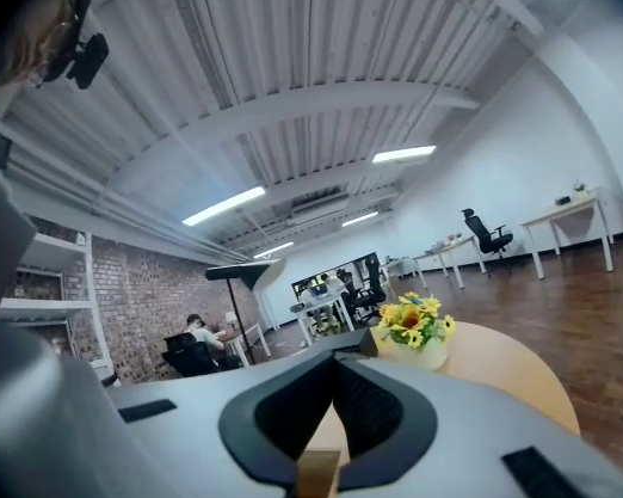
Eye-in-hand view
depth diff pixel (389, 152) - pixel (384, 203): -249 cm
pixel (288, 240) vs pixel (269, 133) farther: pixel (288, 240)
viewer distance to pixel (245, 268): 57 cm
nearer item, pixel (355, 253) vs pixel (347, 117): pixel (347, 117)
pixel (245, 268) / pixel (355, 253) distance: 479 cm
